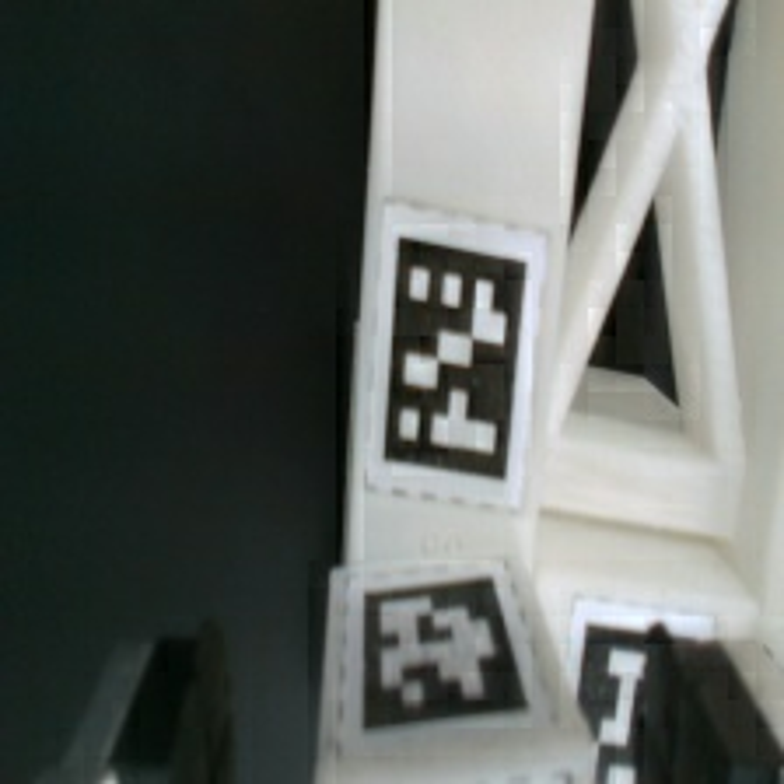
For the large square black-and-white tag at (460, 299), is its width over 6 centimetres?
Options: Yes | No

No

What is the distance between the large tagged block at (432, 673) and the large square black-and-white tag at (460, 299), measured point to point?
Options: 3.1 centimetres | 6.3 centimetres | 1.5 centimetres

3.1 centimetres

